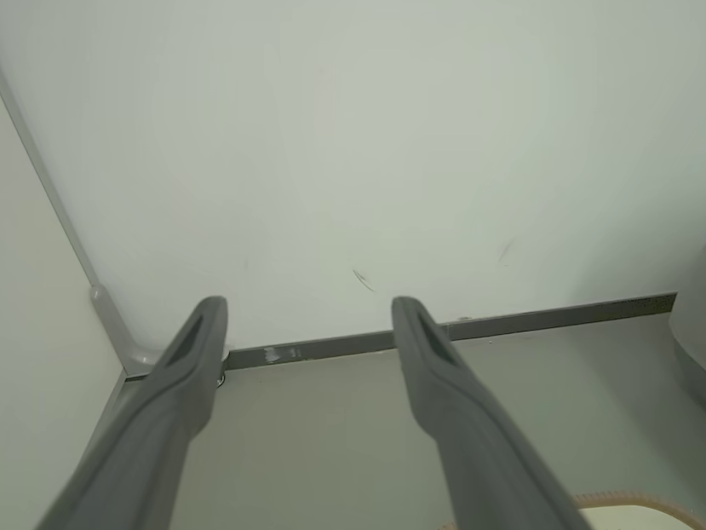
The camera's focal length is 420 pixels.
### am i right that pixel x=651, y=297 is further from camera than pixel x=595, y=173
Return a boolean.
true

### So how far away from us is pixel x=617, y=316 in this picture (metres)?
0.925 metres

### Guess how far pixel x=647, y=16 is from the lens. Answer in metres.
0.645 metres

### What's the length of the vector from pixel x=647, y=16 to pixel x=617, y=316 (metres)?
0.575 metres

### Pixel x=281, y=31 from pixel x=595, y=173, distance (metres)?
0.586 metres

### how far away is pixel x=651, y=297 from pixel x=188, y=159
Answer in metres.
0.978 metres

